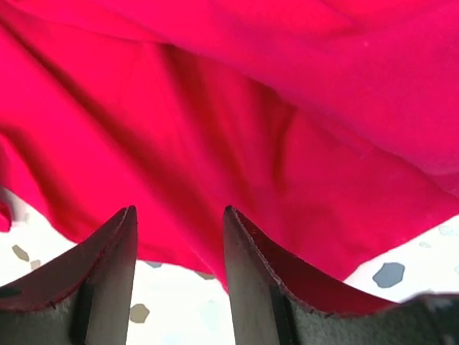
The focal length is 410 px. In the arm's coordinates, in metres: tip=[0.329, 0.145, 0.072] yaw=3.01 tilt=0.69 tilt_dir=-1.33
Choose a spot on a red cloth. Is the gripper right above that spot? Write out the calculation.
Red cloth: at (95, 120)
Where the gripper would land: (214, 177)
Error right in the image ≈ -0.061 m
Error up in the image ≈ 0.027 m
Image right, in the arm's axes = (cos(yaw), sin(yaw)) = (cos(3.01), sin(3.01)) = (-0.991, 0.131)
Image up, in the arm's axes = (-sin(yaw), cos(yaw)) = (-0.131, -0.991)
Move = error right · image right + error up · image up = -0.061 · (-0.991, 0.131) + 0.027 · (-0.131, -0.991) = (0.057, -0.035) m
New position = tip + move = (0.329, 0.145) + (0.057, -0.035) = (0.386, 0.110) m
Distance to move = √(0.057² + (-0.035)²) = 0.067 m
Lined up (within 0.02 m)? 0.067 ≥ 0.02, so no
